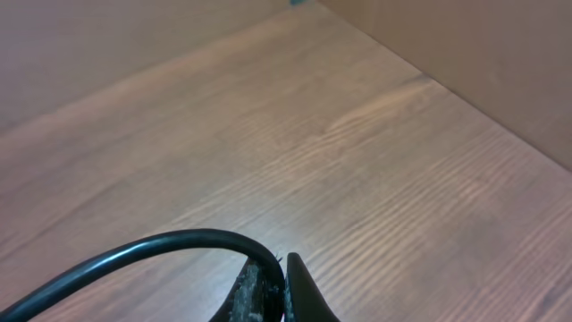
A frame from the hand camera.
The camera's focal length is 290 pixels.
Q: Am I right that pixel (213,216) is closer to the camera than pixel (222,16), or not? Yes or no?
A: Yes
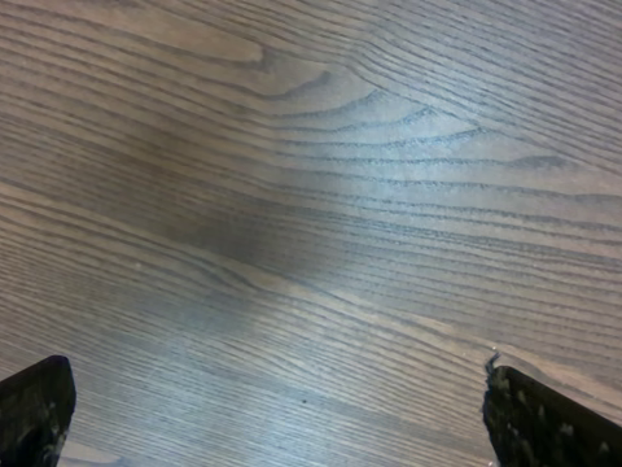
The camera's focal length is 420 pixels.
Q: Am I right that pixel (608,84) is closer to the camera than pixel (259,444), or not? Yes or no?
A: Yes
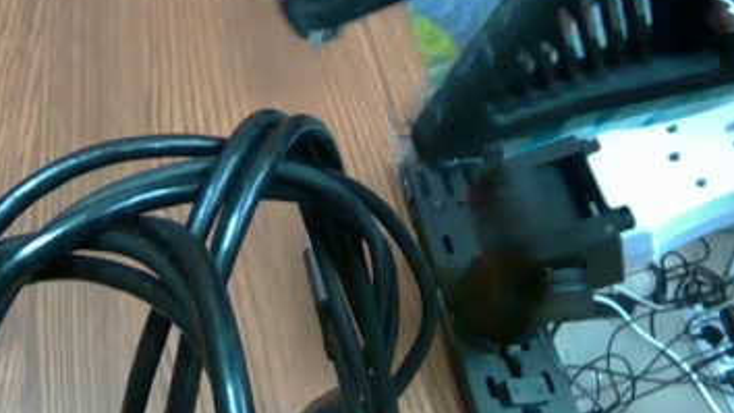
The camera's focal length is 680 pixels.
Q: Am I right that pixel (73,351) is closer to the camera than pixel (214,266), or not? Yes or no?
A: No
